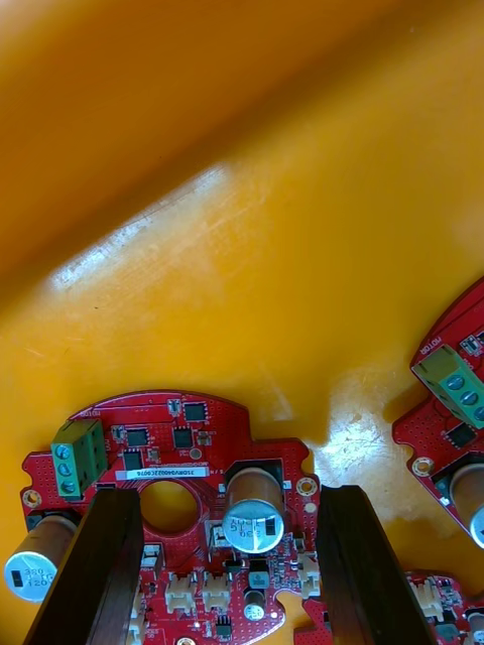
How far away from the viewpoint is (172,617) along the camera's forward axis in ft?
0.410

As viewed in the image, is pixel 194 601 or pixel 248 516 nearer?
pixel 248 516

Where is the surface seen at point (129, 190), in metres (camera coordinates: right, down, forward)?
(-0.025, -0.030, 0.098)

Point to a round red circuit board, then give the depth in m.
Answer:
(182, 444), 0.115 m

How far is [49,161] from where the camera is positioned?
0.317ft

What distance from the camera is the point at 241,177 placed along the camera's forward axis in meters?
0.095

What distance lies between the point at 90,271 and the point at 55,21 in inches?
2.23

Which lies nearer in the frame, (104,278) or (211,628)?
(104,278)

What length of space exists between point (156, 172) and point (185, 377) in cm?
5.5

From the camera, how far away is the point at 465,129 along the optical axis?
0.291 ft

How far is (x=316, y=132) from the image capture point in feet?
0.299

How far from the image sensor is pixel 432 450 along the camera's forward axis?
4.32 inches

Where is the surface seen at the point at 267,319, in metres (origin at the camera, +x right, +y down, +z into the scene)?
(0.009, 0.002, 0.106)

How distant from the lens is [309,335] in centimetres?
10.6

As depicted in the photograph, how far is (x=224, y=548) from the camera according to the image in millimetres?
120

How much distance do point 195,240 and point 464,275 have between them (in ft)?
0.225

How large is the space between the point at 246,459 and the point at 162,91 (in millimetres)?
99
